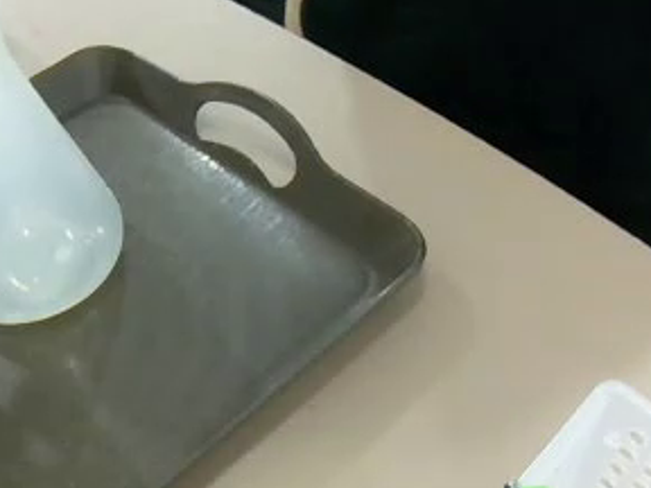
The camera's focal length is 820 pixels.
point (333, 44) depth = 0.62 m.
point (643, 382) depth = 0.39 m.
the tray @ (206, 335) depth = 0.40 m.
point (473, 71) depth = 0.54 m.
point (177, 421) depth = 0.37 m.
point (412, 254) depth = 0.41 m.
